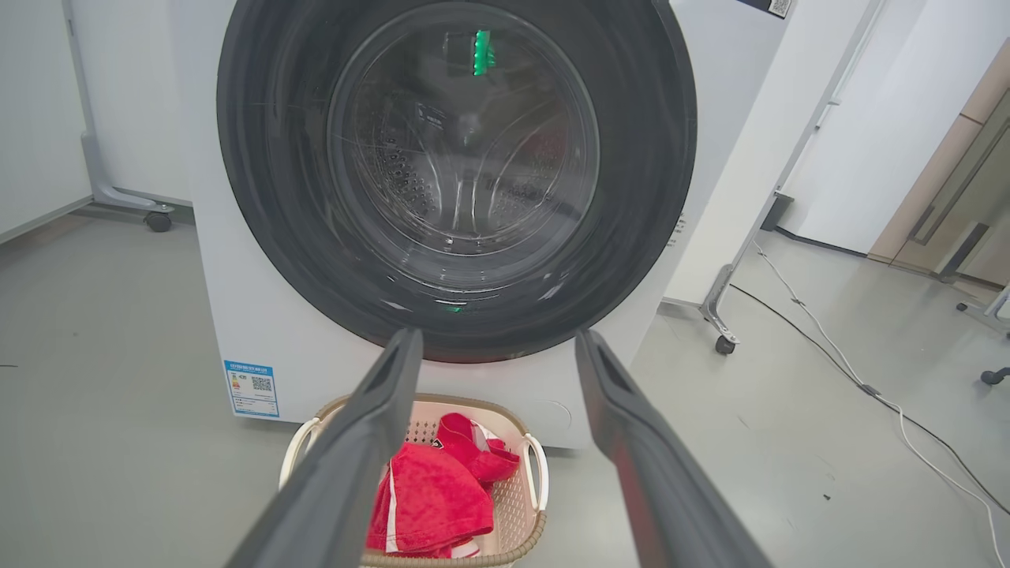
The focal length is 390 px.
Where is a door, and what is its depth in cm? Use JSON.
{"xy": [458, 173], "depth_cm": 40.4}
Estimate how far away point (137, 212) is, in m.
0.844
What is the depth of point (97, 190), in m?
0.816
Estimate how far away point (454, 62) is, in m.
0.349
